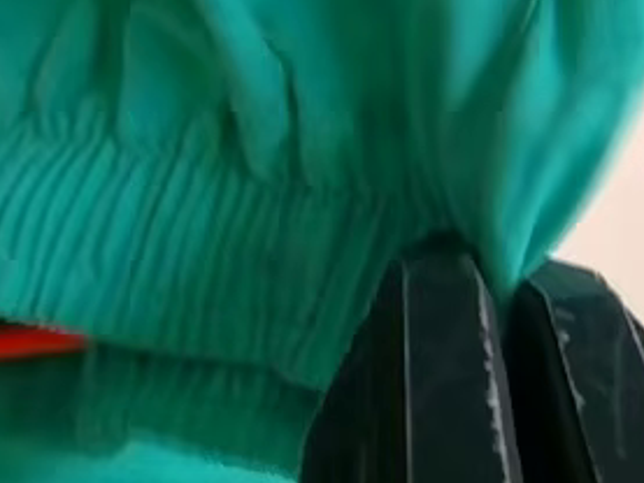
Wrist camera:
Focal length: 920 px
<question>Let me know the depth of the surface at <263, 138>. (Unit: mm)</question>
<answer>107 mm.</answer>
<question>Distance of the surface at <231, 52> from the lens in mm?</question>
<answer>105 mm.</answer>
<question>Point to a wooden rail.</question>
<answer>I don't see a wooden rail.</answer>
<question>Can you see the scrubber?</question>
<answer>No.</answer>
